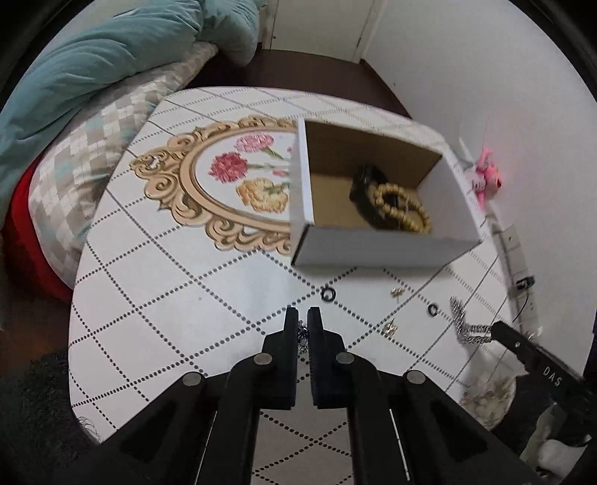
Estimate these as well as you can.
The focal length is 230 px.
How much is the distance from the surface at column 246, row 280 to the surface at column 156, row 105? Measure in cm. -> 37.4cm
Compare the depth of the surface at column 246, row 280 and the surface at column 156, row 105; which is closer to the camera? -> the surface at column 246, row 280
what is distance of the surface at column 335, row 224 to the camera
Measure in cm. -> 22.5cm
